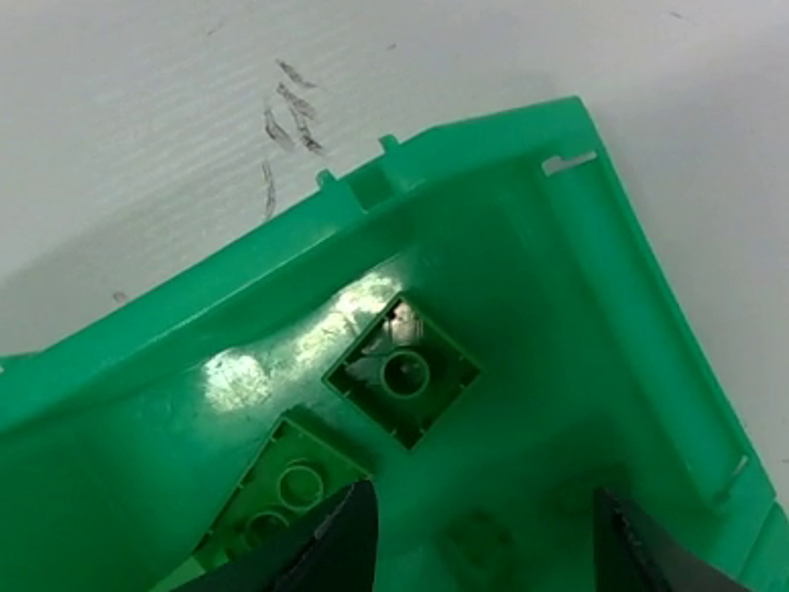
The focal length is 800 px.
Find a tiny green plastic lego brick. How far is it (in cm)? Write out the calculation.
Position in the image: (405, 371)
Edges: (367, 413), (442, 330)
Span in the image = √((442 − 367)² + (413 − 330)²) = 112 px
Real span ≈ 3.0 cm
Distance = focal length × real span ÷ span in the image = 800 × 3.0 ÷ 112 = 21.4 cm
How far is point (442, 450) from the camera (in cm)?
23.9
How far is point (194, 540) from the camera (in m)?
0.236
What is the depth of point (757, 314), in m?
0.244
